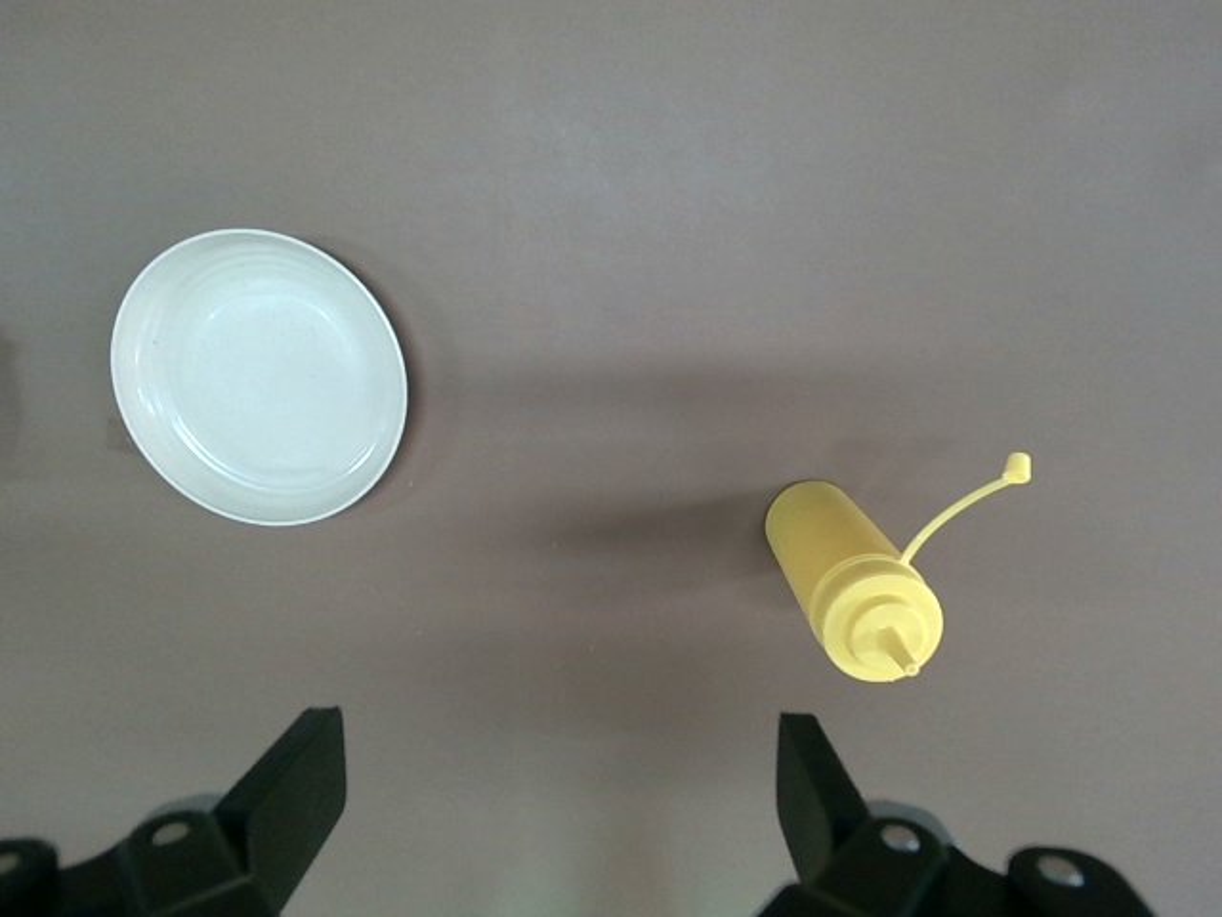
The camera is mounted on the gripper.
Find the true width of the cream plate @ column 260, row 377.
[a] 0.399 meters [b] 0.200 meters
[b]
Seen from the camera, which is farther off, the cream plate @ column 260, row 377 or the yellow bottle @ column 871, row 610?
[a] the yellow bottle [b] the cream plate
[b]
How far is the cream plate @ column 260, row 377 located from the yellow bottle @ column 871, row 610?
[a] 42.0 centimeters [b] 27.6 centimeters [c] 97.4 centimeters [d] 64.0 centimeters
[a]
